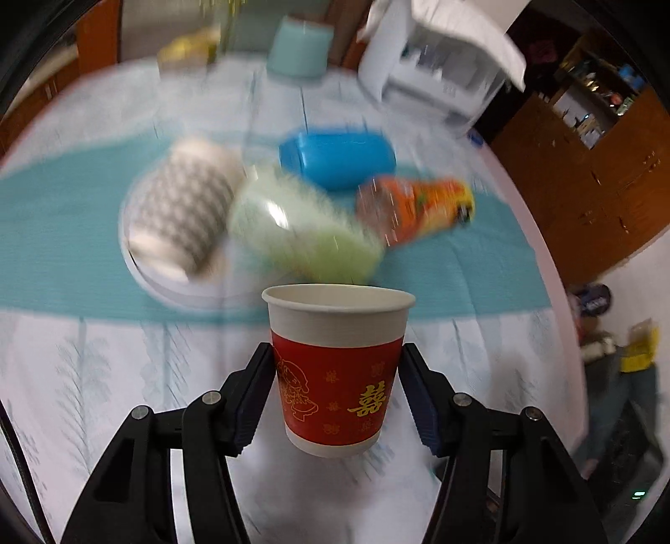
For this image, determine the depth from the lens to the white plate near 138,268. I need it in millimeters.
Roughly 160 mm from the viewpoint.

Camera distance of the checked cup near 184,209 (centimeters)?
Close to 13.6 cm.

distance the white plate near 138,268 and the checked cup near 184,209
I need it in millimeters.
It comes to 74 mm.

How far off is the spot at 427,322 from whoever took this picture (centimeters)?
The spot at 427,322 sits about 22.5 cm away.

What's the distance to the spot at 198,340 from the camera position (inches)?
Looks like 6.2 in.

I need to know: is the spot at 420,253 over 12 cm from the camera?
Yep

